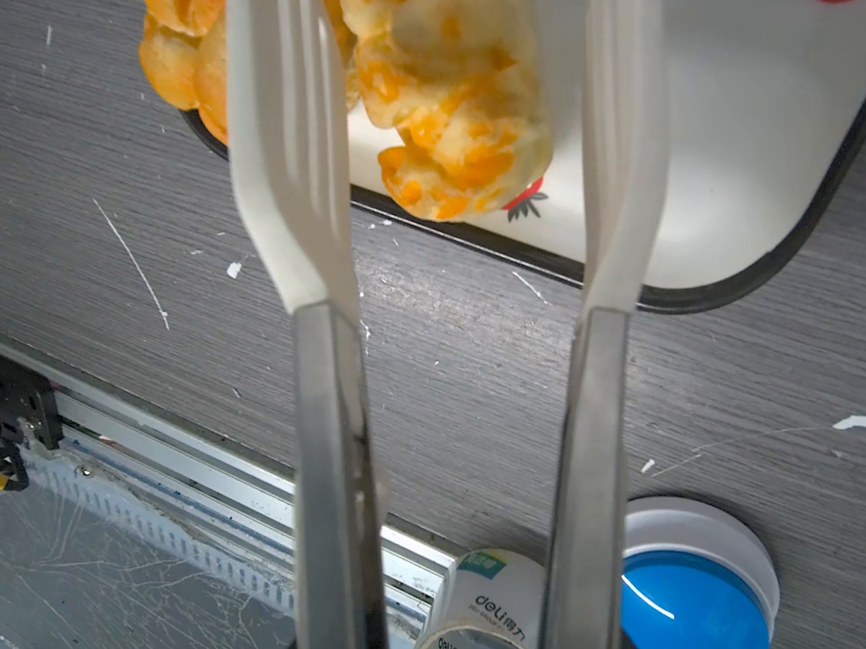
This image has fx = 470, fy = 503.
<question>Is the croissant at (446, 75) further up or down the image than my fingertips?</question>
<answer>up</answer>
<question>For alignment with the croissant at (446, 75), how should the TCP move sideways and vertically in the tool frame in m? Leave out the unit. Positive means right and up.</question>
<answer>(-0.003, 0.091)</answer>
